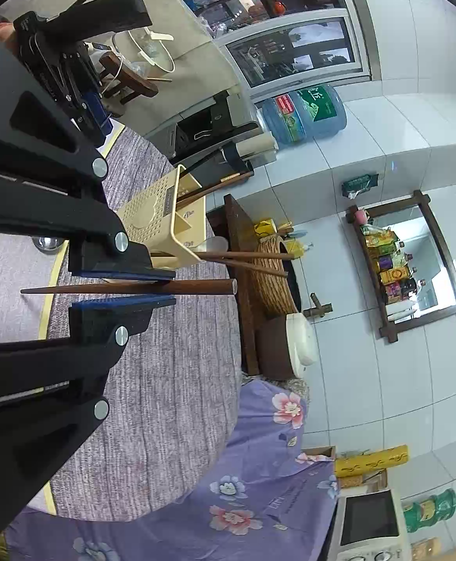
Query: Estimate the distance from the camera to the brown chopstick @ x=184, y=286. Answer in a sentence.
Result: The z-distance from the camera to the brown chopstick @ x=184, y=286 is 11.6 centimetres.
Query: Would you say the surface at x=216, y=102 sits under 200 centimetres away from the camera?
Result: yes
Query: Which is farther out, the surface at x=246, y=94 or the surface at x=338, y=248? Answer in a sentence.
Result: Between the surface at x=246, y=94 and the surface at x=338, y=248, the greater distance from the camera belongs to the surface at x=338, y=248.
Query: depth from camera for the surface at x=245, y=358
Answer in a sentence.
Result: Relative to the camera, the surface at x=245, y=358 sits at a depth of 84.1 centimetres.
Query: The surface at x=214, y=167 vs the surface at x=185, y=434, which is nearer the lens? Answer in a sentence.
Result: The nearer to the camera, of the surface at x=214, y=167 and the surface at x=185, y=434, is the surface at x=185, y=434.
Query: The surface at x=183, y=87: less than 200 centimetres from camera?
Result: yes
